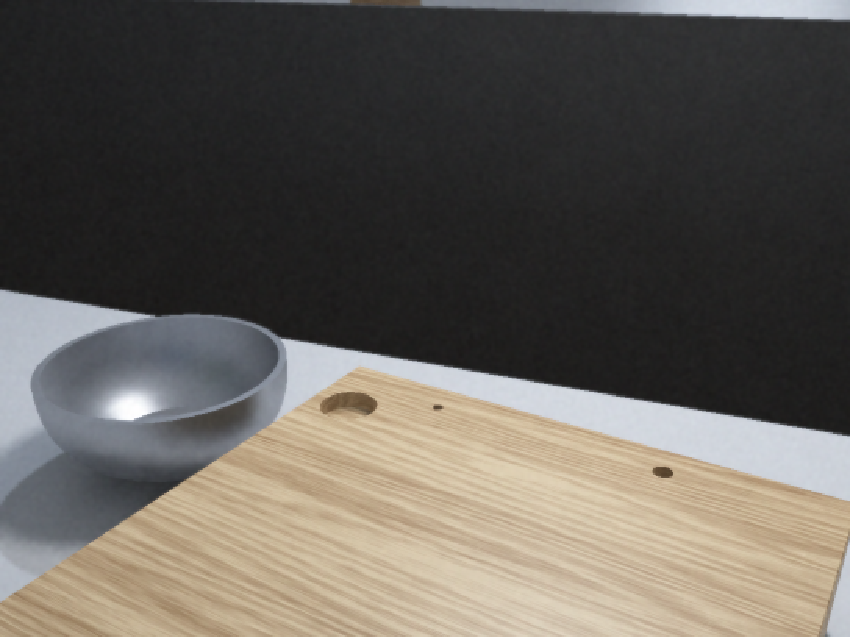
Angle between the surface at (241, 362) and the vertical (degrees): 21
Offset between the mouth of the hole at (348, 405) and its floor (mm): 8
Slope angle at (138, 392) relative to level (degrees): 47
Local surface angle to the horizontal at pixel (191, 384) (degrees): 47
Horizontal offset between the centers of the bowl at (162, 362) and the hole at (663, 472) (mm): 243
